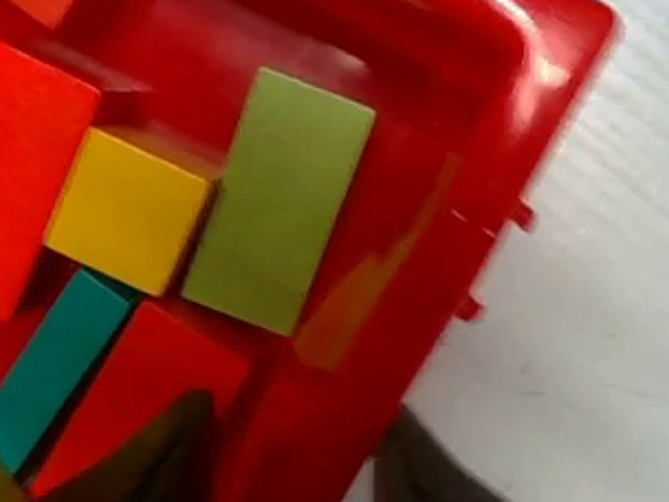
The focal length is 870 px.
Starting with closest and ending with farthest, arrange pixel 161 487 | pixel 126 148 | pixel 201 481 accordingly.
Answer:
pixel 161 487
pixel 201 481
pixel 126 148

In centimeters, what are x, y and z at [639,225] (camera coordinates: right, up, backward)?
(6.7, 0.5, -19.0)

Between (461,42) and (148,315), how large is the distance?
87 millimetres

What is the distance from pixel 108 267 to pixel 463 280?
7.9cm

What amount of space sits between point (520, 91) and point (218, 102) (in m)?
0.09

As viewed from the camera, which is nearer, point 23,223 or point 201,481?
point 201,481

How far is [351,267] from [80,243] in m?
0.05

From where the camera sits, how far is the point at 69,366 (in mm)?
170

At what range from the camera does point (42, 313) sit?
19.4cm

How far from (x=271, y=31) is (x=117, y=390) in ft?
0.26

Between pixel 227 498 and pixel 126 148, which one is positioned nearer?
pixel 227 498

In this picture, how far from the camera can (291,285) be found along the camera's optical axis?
6.95 inches

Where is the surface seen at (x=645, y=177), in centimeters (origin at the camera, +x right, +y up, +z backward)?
(6.7, 1.6, -18.9)

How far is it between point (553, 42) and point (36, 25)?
10.9cm

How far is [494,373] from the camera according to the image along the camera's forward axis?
0.20 m

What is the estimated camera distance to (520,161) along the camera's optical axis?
111mm

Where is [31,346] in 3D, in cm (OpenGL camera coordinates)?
(-6.0, -1.9, -16.9)

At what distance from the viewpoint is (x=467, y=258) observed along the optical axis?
0.372 ft

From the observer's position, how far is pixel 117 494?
0.10 metres

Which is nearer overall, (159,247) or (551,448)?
(159,247)

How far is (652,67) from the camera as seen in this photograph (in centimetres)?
18.5

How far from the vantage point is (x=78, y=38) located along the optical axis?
17.1cm

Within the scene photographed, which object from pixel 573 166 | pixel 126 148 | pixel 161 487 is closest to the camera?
pixel 161 487
